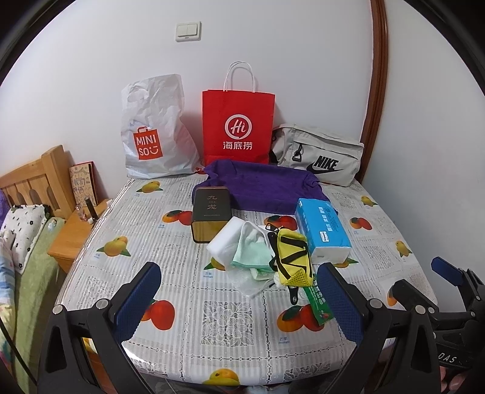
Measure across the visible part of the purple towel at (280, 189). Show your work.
Actual size ~ 35.1 cm
Edge pixels: (203, 181), (325, 195)
Size in the image = sqrt((325 - 203)**2 + (195 - 181)**2) = 123 px
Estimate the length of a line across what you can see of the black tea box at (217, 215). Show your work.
Actual size ~ 7.9 cm
Edge pixels: (192, 215), (232, 215)
Size in the image = 232 - 192 = 40 px
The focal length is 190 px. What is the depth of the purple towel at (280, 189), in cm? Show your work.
Depth = focal length * actual size / size in the image = 190 * 35.1 / 123 = 54.2 cm
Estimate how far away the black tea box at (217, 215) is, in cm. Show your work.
Depth = focal length * actual size / size in the image = 190 * 7.9 / 40 = 37.5 cm
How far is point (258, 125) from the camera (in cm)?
55.9
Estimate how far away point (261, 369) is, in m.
0.19
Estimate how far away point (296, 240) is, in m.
0.33
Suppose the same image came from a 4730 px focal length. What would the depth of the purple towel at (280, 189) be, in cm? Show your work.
Depth = focal length * actual size / size in the image = 4730 * 35.1 / 123 = 1349.8 cm
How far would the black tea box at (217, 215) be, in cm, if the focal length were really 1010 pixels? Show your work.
Depth = focal length * actual size / size in the image = 1010 * 7.9 / 40 = 199.5 cm
